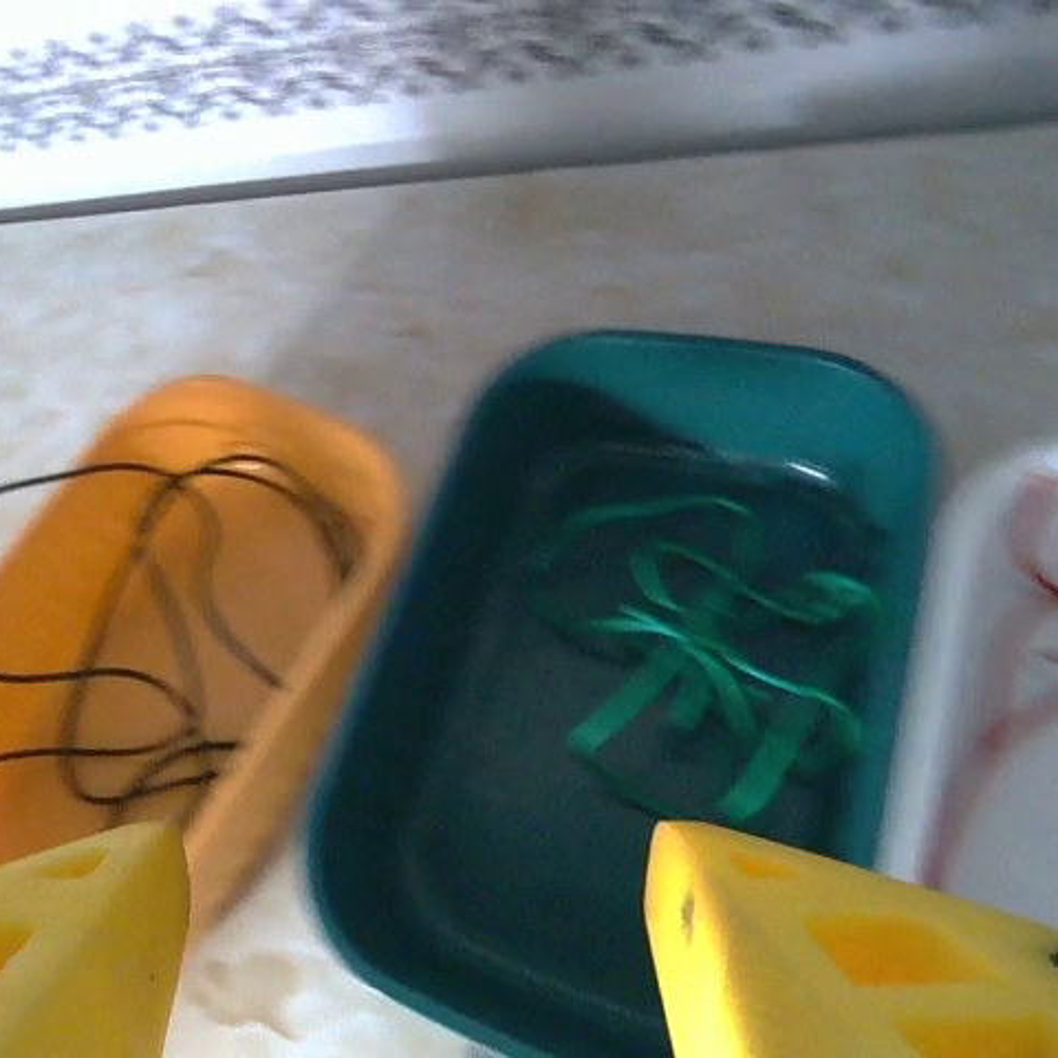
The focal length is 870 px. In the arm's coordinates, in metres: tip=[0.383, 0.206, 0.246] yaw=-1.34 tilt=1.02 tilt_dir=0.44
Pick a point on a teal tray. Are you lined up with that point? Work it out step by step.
Teal tray: pixel (479, 865)
Where the gripper would land if it went straight down: (636, 983)
Offset right in the picture ~ -0.050 m
Offset up in the picture ~ 0.041 m
Picture right, in the arm's axes = (cos(yaw), sin(yaw)) = (cos(-1.34), sin(-1.34)) = (0.229, -0.973)
Picture up, in the arm's axes = (-sin(yaw), cos(yaw)) = (0.973, 0.229)
Move = offset right * picture right + offset up * picture up = -0.050 * (0.229, -0.973) + 0.041 * (0.973, 0.229) = (0.028, 0.058) m
Target = tip + move = (0.383, 0.206) + (0.028, 0.058) = (0.411, 0.264) m
Distance to move = sqrt(0.028**2 + 0.058**2) = 0.064 m
Lined up (within 0.02 m)? 0.064 >= 0.02, so no
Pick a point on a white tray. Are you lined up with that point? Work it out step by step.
White tray: pixel (1012, 827)
Where the gripper would land if it went straight down: (636, 983)
Offset right in the picture ~ 0.123 m
Offset up in the picture ~ 0.041 m
Picture right, in the arm's axes = (cos(yaw), sin(yaw)) = (cos(-1.34), sin(-1.34)) = (0.229, -0.973)
Picture up, in the arm's axes = (-sin(yaw), cos(yaw)) = (0.973, 0.229)
Move = offset right * picture right + offset up * picture up = 0.123 * (0.229, -0.973) + 0.041 * (0.973, 0.229) = (0.068, -0.110) m
Target = tip + move = (0.383, 0.206) + (0.068, -0.110) = (0.451, 0.096) m
Distance to move = sqrt(0.068**2 + (-0.110)**2) = 0.129 m
Lined up (within 0.02 m)? 0.129 >= 0.02, so no
